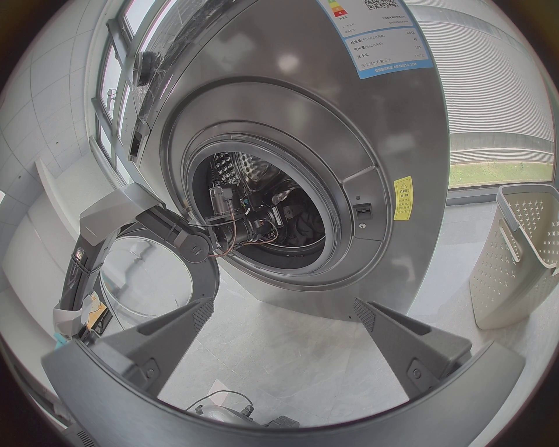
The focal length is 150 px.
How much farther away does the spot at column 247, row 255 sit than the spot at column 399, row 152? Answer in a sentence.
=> With the spot at column 399, row 152 set to zero depth, the spot at column 247, row 255 sits at 28.6 centimetres.
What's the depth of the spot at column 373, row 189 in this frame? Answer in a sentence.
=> The photo places the spot at column 373, row 189 at a depth of 14.3 centimetres.
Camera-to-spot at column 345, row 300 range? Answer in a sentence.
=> The camera is separated from the spot at column 345, row 300 by 33.2 centimetres.
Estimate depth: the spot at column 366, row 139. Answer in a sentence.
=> From the lens, the spot at column 366, row 139 is about 11.4 centimetres away.
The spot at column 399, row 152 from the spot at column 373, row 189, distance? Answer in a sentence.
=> The spot at column 373, row 189 lies at a distance from the spot at column 399, row 152 of about 4.7 centimetres.
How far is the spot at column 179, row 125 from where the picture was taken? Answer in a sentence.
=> Measured from the camera, the spot at column 179, row 125 is 17.7 centimetres away.
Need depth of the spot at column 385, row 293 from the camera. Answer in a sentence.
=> From the viewpoint of this photo, the spot at column 385, row 293 is 25.1 centimetres away.
